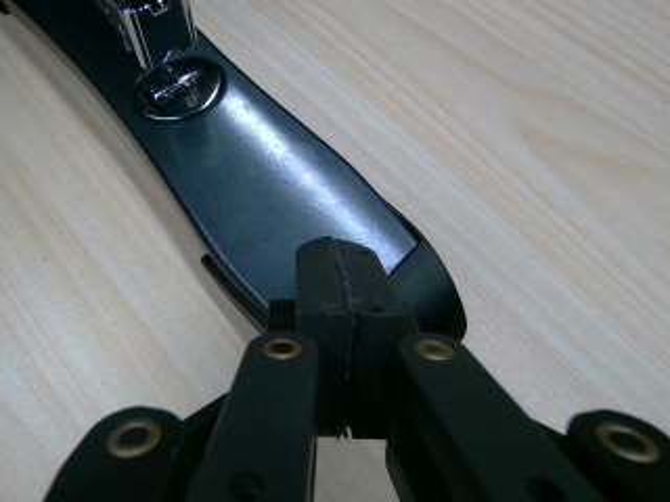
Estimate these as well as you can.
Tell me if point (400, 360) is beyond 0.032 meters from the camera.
Yes.
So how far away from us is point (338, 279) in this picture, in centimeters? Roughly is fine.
9 centimeters.
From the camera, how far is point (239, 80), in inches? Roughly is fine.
5 inches.
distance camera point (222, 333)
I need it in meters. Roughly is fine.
0.12 meters.
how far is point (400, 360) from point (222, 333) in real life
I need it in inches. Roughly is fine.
3 inches.
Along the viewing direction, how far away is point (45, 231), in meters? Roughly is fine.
0.13 meters.
